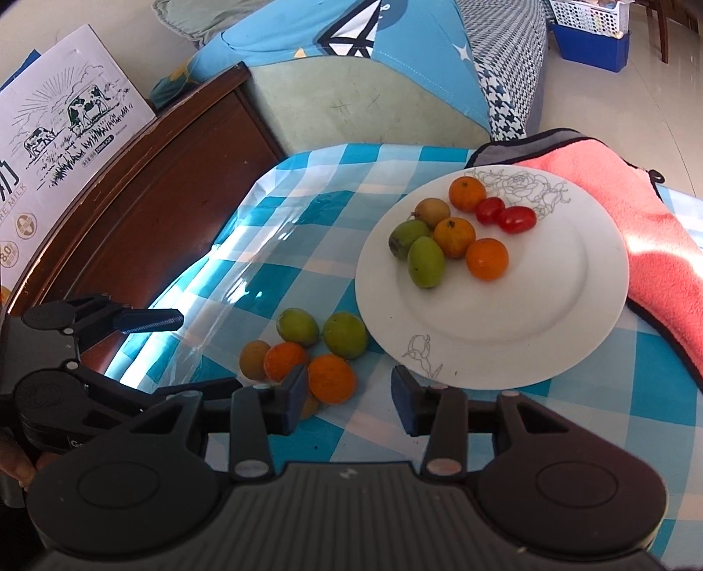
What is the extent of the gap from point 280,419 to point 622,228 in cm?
24.3

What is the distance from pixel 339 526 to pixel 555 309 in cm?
18.9

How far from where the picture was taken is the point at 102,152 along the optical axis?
29.5cm

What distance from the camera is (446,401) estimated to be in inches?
3.35

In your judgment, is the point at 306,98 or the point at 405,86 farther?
the point at 306,98

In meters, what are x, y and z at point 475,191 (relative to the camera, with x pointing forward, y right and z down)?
(0.235, 0.101, -0.082)

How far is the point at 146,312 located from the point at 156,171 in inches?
8.21

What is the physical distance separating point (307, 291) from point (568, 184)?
24.3cm

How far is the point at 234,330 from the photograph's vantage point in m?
0.293

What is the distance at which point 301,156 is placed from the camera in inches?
17.34

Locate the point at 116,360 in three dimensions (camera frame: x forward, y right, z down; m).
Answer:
(0.325, -0.283, 0.080)

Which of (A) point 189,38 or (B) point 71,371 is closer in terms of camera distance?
(B) point 71,371

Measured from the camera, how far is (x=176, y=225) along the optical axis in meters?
0.370

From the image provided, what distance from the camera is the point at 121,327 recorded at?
0.197 meters

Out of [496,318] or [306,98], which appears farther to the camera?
[306,98]

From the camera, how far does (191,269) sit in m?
0.386

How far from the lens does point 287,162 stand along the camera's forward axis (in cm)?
45.0

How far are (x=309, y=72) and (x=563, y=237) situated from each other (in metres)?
0.339

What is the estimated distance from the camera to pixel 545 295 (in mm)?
183

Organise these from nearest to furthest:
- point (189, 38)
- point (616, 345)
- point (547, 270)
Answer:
1. point (616, 345)
2. point (547, 270)
3. point (189, 38)

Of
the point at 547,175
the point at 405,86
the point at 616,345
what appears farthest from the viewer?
the point at 405,86

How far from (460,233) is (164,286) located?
35.0cm

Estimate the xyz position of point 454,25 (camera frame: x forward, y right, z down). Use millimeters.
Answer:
(229, 107, -268)
